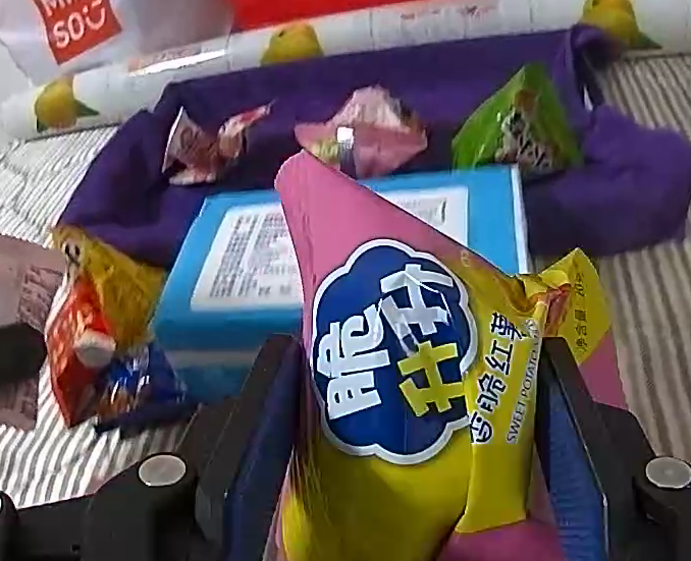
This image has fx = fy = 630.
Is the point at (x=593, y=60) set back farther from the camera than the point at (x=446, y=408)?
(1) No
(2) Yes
2
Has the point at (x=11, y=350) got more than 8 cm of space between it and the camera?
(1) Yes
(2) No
1
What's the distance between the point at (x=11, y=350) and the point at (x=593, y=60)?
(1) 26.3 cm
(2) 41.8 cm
2
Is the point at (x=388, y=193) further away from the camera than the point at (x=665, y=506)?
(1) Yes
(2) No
1
